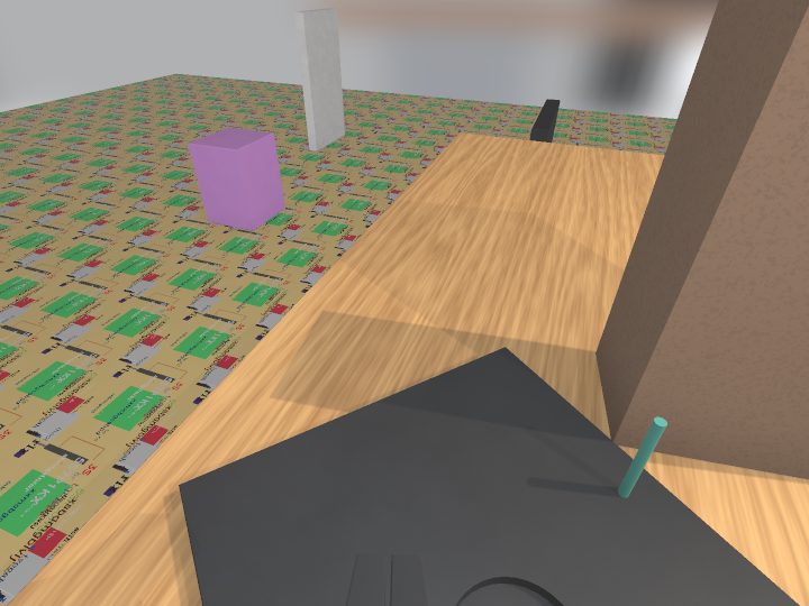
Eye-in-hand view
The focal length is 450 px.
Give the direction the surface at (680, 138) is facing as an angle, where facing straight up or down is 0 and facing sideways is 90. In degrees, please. 90 deg
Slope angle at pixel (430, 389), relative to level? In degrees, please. 0 deg
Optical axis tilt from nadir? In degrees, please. 54 deg
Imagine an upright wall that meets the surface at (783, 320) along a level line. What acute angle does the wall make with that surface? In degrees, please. 0 deg
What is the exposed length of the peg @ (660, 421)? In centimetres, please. 5 centimeters
